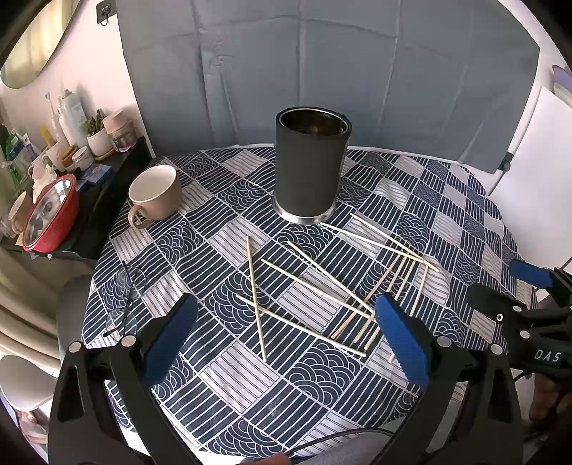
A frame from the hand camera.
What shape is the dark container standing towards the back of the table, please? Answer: It is a cylinder with an open, round top.
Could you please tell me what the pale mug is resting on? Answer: The pale mug is resting on the table covered with a patterned cloth.
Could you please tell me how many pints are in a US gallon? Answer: Eight pints
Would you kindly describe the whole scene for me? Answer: A table with a dark blue and white patterned covering stands in front of a grey sheet, with robot arms or grippers reaching in from the lower corners and the right side. Several thin wooden sticks are scattered over it, along with a dark cylindrical container, a pale mug and a pair of glasses. To the left, a dark side surface holds a red bowl, a small plant and various bottles and containers.
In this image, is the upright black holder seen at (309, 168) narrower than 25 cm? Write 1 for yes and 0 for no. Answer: 1
